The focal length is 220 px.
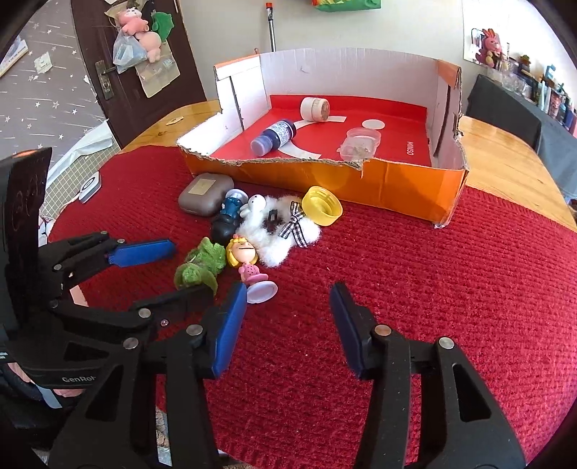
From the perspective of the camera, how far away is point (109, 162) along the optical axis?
0.404 m

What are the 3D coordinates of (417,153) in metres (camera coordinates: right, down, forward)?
(0.147, -0.087, 0.210)

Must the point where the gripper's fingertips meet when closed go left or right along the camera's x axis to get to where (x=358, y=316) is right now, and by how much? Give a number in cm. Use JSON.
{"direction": "right", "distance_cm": 2.8}

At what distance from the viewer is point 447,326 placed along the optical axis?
0.333 ft

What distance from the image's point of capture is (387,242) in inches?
5.89

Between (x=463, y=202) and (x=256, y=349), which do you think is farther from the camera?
(x=463, y=202)

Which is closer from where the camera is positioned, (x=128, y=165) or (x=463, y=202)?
(x=463, y=202)

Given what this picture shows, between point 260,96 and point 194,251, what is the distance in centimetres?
29.8

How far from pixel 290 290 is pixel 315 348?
41mm

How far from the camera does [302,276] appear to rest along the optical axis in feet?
0.474

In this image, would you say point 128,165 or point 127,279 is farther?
point 128,165

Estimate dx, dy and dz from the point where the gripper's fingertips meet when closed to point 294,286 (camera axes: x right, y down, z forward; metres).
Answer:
(0.004, 0.000, 0.011)

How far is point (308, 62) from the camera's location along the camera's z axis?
26.9cm

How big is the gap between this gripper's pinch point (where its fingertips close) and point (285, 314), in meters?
0.015

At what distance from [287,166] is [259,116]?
23.3 cm

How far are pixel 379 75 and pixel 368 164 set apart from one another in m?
0.224

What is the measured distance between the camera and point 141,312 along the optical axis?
0.299ft

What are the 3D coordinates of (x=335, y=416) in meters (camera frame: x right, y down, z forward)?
(0.025, 0.098, 0.085)

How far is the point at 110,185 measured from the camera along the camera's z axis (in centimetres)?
31.2

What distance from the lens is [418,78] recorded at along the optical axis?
0.210 metres

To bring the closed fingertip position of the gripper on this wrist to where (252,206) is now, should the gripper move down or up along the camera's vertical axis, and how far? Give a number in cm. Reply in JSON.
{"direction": "up", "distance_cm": 5.5}

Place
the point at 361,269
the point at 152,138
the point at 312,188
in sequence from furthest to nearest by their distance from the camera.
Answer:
the point at 152,138, the point at 312,188, the point at 361,269

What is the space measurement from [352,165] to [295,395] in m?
0.136

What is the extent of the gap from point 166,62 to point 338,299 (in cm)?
165.9

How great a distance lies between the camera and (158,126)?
0.493 metres

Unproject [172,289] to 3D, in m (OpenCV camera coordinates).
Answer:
(-0.089, 0.046, 0.153)

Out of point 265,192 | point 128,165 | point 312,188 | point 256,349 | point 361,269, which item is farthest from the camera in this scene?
point 128,165
